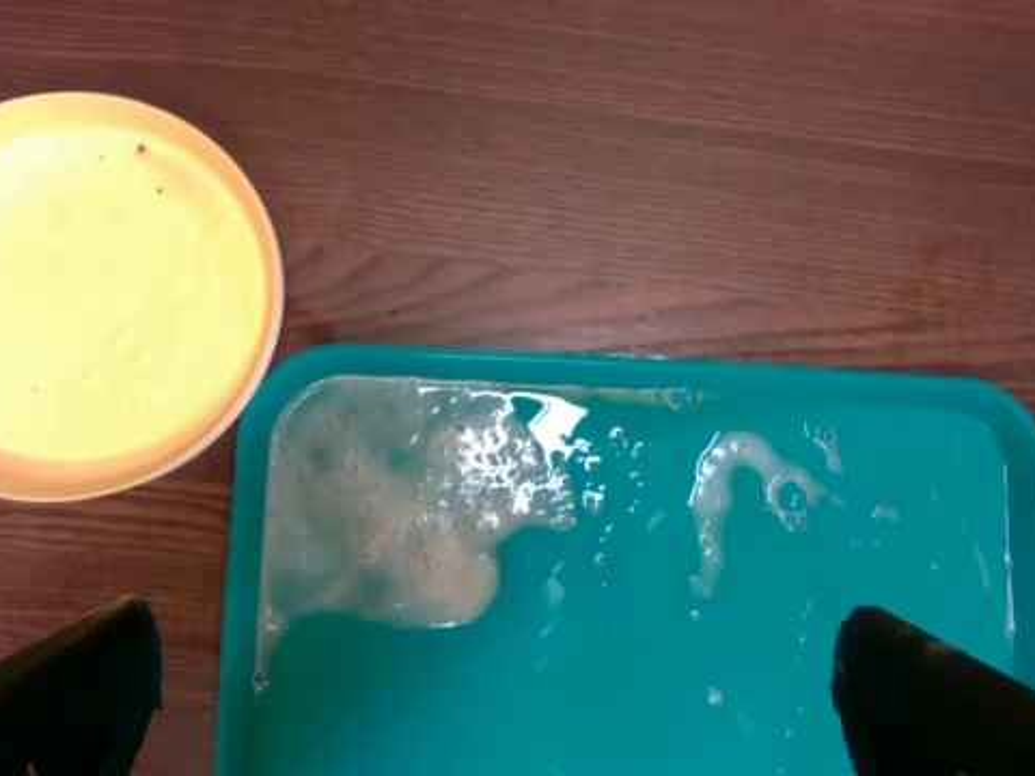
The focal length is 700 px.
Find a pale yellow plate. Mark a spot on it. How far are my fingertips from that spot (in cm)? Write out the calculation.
Where the fingertips would meet: at (492, 638), depth ≈ 9.5 cm
Pale yellow plate: at (61, 292), depth ≈ 32.8 cm
Forward = object depth - fingertip depth = 32.8 - 9.5 = 23.3 cm
Right of the fingertips ≈ -20.6 cm
Down from the fingertips ≈ -8.0 cm
Straight-line distance = √(forward² + right² + down²) = √(23.3² + (-20.6)² + (-8.0)²) = 32.1 cm
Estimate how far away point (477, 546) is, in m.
0.343
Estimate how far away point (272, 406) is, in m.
0.331
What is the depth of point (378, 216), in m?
0.359
